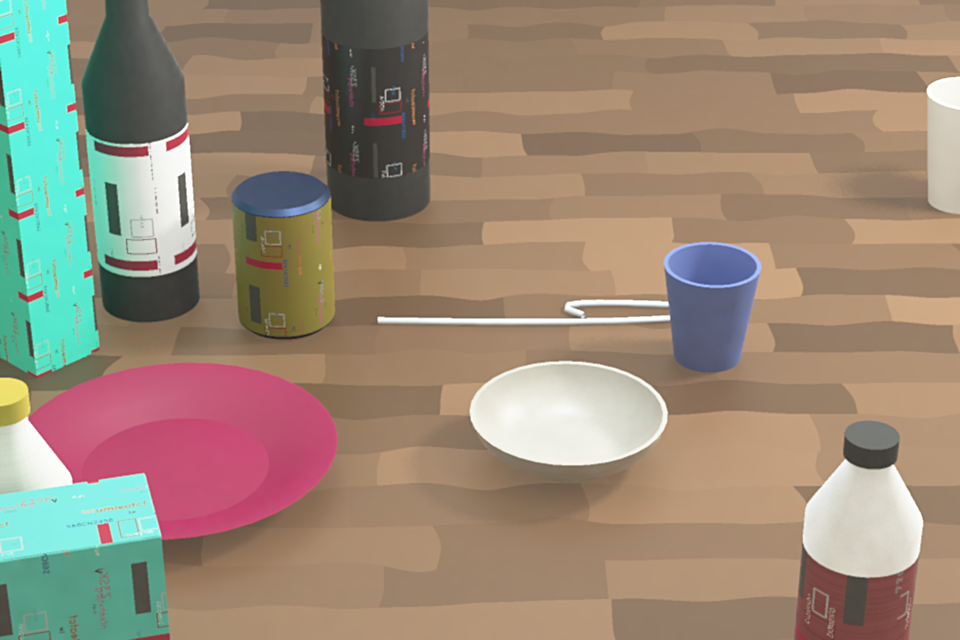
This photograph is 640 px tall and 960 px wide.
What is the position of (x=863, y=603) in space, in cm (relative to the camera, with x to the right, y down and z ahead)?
(21.4, 15.8, 121.3)

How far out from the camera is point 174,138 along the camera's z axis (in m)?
1.62

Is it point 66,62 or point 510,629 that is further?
point 66,62

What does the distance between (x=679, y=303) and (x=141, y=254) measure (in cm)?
40.7

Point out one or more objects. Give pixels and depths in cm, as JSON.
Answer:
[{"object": "cup", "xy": [710, 303], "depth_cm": 157.0}, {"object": "plate", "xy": [194, 441], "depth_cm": 151.8}]

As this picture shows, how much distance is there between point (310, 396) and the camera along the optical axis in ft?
5.04

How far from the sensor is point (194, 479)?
58.12 inches

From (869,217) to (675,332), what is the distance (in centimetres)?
30.7

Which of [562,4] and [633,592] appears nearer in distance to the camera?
[633,592]

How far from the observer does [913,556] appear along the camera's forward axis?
1.21 m

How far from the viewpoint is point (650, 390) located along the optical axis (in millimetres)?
1520

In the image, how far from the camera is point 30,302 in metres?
1.57

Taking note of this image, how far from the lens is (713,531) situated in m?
1.43

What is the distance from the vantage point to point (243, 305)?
1.65 metres

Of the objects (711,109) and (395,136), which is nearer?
(395,136)

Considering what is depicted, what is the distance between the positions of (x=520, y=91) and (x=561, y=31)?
0.16 meters

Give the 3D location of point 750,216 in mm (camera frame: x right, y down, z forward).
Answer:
(228, -87, 1834)

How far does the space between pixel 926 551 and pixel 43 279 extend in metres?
0.65
